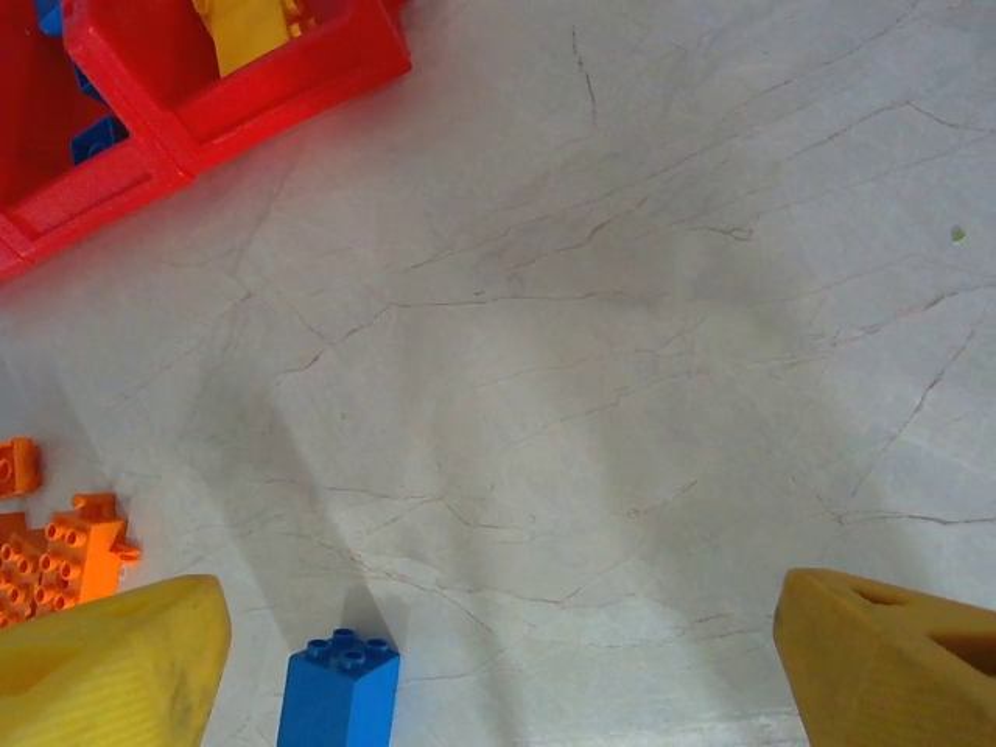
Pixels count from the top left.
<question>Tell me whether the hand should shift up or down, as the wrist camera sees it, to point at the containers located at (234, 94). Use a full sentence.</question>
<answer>To line up on the containers located at (234, 94), the camera view shows the gripper should go up.</answer>
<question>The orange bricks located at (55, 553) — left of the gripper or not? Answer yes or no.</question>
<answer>yes</answer>
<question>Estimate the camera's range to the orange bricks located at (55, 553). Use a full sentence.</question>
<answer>The estimated depth of the orange bricks located at (55, 553) from the camera is 0.308 m.</answer>
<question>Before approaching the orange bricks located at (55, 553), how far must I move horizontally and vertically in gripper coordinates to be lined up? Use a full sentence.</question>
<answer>To center the orange bricks located at (55, 553) on the tool axis, the gripper moves 0.224 m left and 0.144 m down.</answer>
